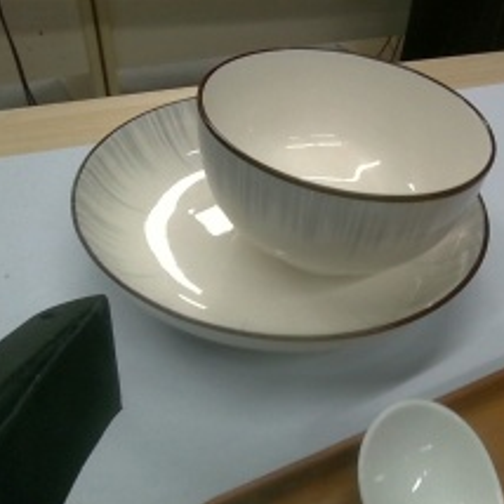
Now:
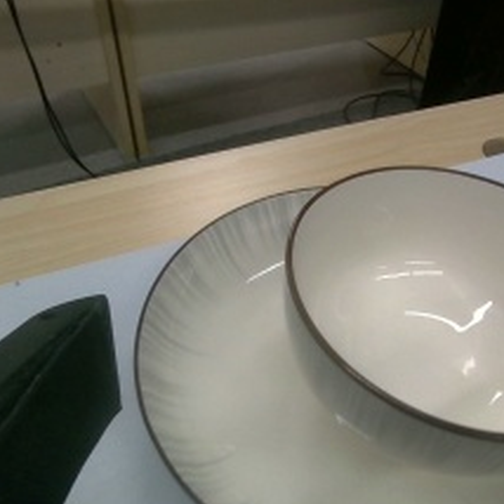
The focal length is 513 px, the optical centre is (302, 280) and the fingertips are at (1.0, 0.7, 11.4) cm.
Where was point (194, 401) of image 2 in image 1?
[132, 239]
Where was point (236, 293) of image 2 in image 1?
[172, 169]
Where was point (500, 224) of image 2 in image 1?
[390, 96]
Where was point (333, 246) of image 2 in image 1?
[245, 114]
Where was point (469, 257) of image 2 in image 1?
[365, 128]
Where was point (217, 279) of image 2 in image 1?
[157, 156]
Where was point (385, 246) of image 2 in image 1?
[292, 119]
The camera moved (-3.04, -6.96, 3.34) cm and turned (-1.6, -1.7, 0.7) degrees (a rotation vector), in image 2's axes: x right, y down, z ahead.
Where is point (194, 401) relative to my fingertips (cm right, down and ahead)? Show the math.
In image 1: (132, 239)
Lens distortion: small
Corrected for the turn = (132, 239) rotated by (1.6, 1.7, -0.7) degrees = (148, 227)
Disparity in y = 227 - 401 = -174 px
Pixels from centre = 227 - 280 = -53 px
Depth = (focal length · move down - pixels from centre · move ahead) / disparity = (513 · (-6.96) - (-53) · 3.34) / (-174) = (-3570.48 - (-177.02)) / (-174) = -3393.46 / (-174) = 19.5 cm
Right of the camera = (x - centre x) · depth / focal length = (194 - 302) · 19.5 / 513 = -4.1 cm
Down from the camera = (y - centre y) · depth / focal length = (401 - 280) · 19.5 / 513 = 4.6 cm
From the fingertips = (right, down, depth) - fingertips = (-4.1, 4.6, 19.5) - (1.0, 0.7, 11.4) = (-5.1, 3.9, 8.1) cm
Between the fingers? no
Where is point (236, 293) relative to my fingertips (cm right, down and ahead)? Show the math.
In image 1: (172, 169)
Lens distortion: small
Corrected for the turn = (172, 169) rotated by (1.6, 1.7, -0.7) degrees = (186, 156)
Disparity in y = 156 - 293 = -137 px
Pixels from centre = 156 - 280 = -124 px
Depth = (focal length · move down - pixels from centre · move ahead) / disparity = (513 · (-6.96) - (-124) · 3.34) / (-137) = (-3570.48 - (-414.16)) / (-137) = -3156.32 / (-137) = 23.0 cm
Right of the camera = (x - centre x) · depth / focal length = (236 - 302) · 23.0 / 513 = -3.0 cm
Down from the camera = (y - centre y) · depth / focal length = (293 - 280) · 23.0 / 513 = 0.6 cm
From the fingertips = (right, down, depth) - fingertips = (-3.0, 0.6, 23.0) - (1.0, 0.7, 11.4) = (-4.0, -0.1, 11.6) cm
Between the fingers? no
